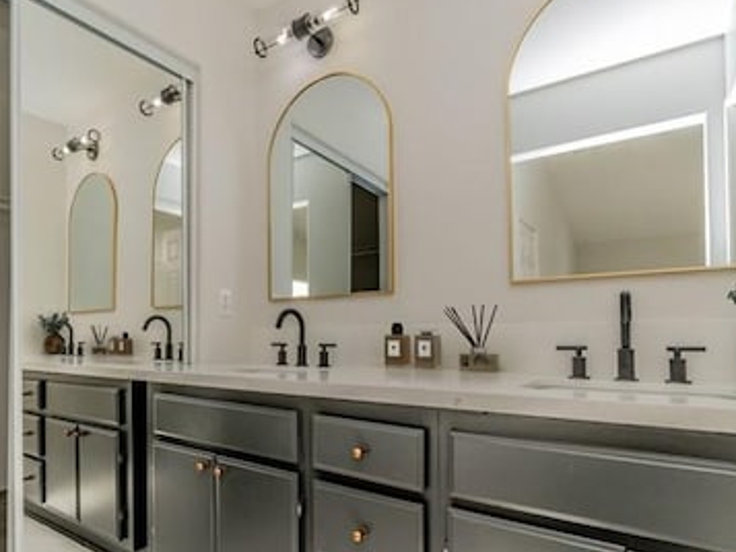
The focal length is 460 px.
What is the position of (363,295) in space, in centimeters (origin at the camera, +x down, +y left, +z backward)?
(10, 4, -208)

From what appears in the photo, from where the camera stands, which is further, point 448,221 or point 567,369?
point 448,221

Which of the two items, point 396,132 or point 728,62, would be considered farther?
point 396,132

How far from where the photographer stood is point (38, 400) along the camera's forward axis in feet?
5.09

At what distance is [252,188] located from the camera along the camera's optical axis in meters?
2.51

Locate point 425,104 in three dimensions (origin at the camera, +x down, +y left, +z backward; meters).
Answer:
(-0.71, -0.22, -2.04)

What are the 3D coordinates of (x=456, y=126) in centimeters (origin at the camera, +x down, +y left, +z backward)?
(-58, -33, -195)

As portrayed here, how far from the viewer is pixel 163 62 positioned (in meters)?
2.15

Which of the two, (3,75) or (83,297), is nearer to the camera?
(83,297)

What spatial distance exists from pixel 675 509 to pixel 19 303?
76.6 inches

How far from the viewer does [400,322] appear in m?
1.98

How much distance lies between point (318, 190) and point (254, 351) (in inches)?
35.1

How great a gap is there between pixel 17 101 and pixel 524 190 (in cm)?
184

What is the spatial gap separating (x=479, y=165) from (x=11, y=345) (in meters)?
1.85

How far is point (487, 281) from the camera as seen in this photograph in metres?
1.82

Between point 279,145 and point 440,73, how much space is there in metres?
0.89

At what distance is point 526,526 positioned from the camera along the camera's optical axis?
105 cm

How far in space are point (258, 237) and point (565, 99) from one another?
151 centimetres

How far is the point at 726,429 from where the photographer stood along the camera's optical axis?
876mm

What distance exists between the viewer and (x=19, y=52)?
159 centimetres

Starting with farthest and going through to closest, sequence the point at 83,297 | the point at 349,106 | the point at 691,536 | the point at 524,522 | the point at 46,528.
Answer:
the point at 349,106
the point at 83,297
the point at 46,528
the point at 524,522
the point at 691,536

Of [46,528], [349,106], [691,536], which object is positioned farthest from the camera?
[349,106]

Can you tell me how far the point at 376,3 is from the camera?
7.25 ft
